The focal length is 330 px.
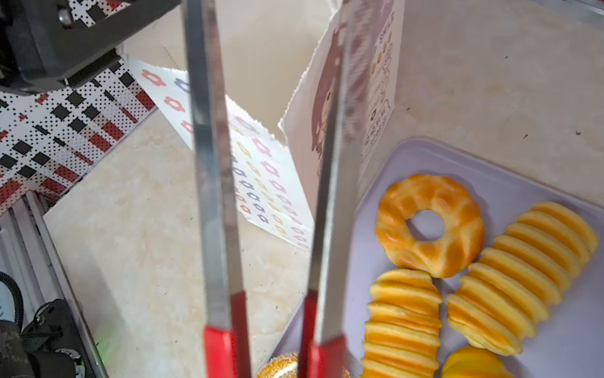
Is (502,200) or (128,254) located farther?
(128,254)

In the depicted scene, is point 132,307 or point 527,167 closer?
point 527,167

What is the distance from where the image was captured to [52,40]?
0.431 ft

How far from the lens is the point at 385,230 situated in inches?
14.13

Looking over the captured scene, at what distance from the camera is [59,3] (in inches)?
5.34

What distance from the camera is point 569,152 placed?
38.2 cm

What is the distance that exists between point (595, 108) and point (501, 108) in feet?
0.288

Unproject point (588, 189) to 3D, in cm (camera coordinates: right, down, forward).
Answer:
(28.6, 0.0, 36.5)

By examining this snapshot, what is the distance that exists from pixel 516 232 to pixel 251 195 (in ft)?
0.817

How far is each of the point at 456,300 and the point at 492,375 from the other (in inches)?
2.34

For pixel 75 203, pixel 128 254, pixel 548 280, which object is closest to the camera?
pixel 548 280

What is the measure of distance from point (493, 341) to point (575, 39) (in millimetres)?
360

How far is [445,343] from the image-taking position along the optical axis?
1.084ft

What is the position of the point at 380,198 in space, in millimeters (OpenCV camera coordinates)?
(85, 10, 379)

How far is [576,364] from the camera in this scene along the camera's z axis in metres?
0.307

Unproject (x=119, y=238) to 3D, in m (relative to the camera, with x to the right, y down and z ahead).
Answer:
(-0.266, 0.068, 0.455)

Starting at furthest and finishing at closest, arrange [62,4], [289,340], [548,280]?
[289,340]
[548,280]
[62,4]

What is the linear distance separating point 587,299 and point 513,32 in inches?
12.21

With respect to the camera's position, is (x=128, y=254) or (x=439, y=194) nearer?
(x=439, y=194)

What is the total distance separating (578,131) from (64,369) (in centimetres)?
62.5

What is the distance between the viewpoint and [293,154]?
0.196 metres

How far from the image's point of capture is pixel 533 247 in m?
0.314

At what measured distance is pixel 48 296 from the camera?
44.0cm
